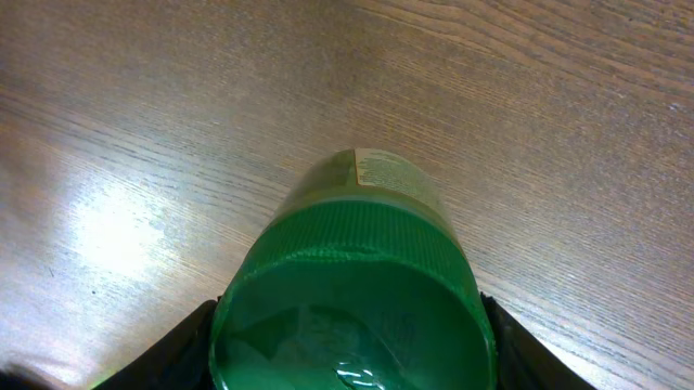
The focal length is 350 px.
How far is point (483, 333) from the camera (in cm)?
7.3
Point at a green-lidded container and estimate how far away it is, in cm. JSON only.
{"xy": [350, 313], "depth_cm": 7.4}
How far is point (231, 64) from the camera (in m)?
0.24
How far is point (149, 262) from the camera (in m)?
0.31
